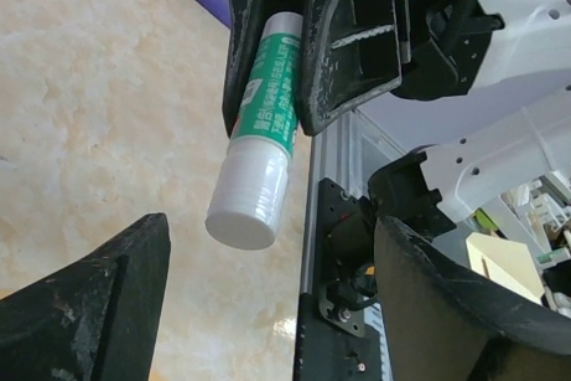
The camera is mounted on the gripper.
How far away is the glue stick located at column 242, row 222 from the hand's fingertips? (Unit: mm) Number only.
11
